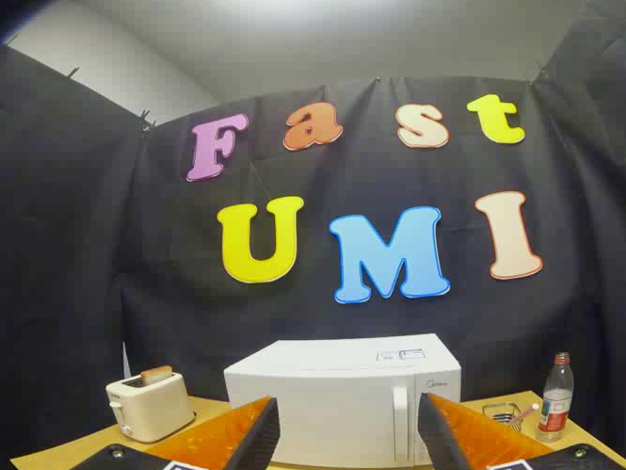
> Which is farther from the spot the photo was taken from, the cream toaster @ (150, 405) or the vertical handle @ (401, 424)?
cream toaster
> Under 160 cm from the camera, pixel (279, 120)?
yes
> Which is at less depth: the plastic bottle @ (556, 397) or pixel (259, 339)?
plastic bottle @ (556, 397)
